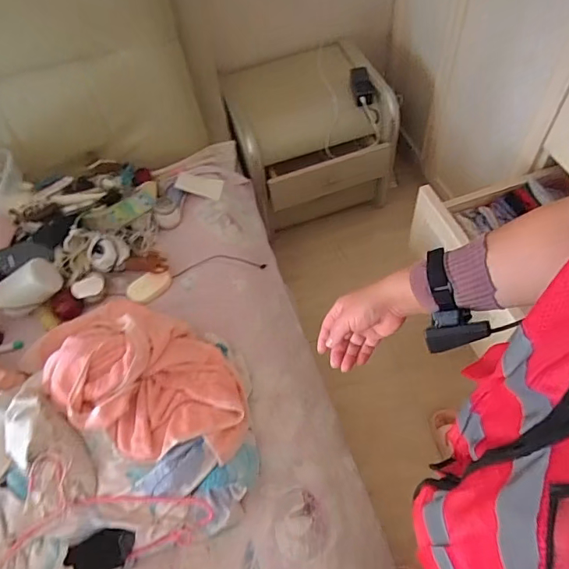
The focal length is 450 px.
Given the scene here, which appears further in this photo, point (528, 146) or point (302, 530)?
point (528, 146)

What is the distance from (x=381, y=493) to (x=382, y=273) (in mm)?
715

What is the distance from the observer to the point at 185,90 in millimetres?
1270

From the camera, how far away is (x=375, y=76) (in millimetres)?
1304

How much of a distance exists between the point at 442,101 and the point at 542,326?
1.320 meters

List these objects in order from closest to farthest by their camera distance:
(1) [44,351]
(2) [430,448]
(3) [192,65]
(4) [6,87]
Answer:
(1) [44,351], (4) [6,87], (2) [430,448], (3) [192,65]

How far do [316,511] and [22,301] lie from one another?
0.751 m

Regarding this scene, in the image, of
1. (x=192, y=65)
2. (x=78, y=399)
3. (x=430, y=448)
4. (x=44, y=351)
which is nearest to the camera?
(x=78, y=399)

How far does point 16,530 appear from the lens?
0.741m

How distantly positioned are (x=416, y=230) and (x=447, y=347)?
60.8cm

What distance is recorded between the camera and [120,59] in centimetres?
109.9

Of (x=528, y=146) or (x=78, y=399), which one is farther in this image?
(x=528, y=146)

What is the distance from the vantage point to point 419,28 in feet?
4.665

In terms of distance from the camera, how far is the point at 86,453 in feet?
2.562

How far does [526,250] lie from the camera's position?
0.446 metres

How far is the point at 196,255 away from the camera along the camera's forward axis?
1114 mm

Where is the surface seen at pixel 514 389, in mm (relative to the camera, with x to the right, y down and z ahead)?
(193, 88, 379)

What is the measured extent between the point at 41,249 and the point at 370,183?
1.033 meters

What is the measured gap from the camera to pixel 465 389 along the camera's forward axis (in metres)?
1.299

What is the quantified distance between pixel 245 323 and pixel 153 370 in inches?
10.43

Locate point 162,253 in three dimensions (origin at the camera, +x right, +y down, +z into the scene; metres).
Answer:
(-0.296, -0.075, 1.094)

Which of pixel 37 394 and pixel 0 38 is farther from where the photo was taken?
pixel 0 38

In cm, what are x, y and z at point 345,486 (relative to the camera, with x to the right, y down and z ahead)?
(11.8, 38.9, 86.8)
